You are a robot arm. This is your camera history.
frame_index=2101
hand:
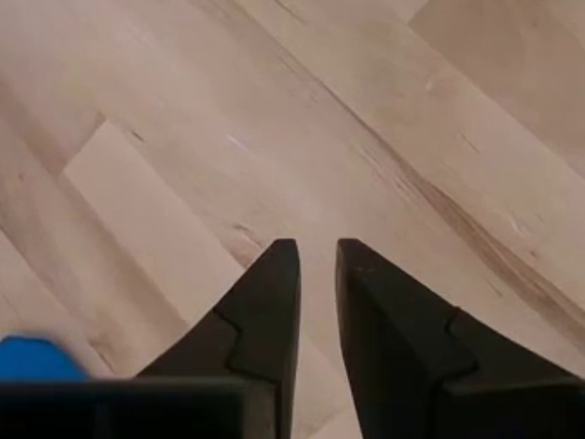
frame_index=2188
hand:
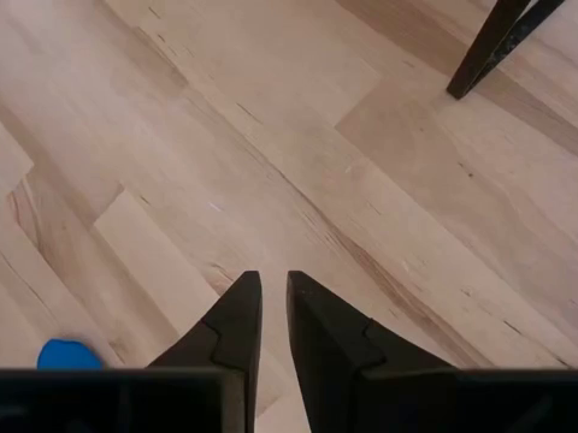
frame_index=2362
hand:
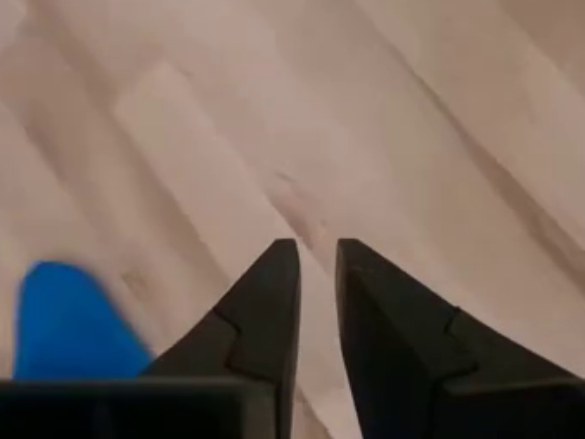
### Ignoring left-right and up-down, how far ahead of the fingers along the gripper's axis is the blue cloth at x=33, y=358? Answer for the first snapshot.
14.9 cm

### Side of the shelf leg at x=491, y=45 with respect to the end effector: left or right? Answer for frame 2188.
Right

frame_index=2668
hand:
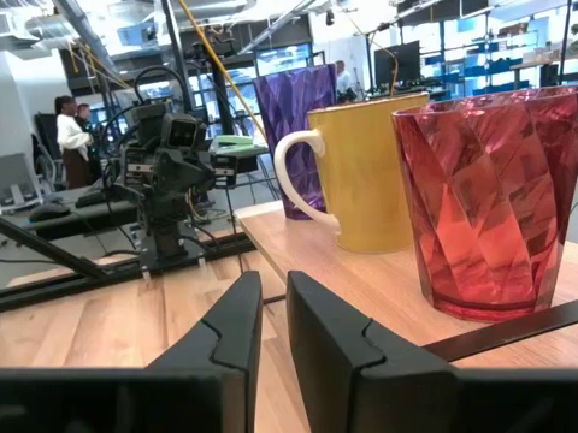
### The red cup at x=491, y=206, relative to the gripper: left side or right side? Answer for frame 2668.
Right

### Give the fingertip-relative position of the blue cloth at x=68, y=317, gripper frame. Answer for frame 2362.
Left 12.1 cm, down 12.8 cm and forward 15.8 cm

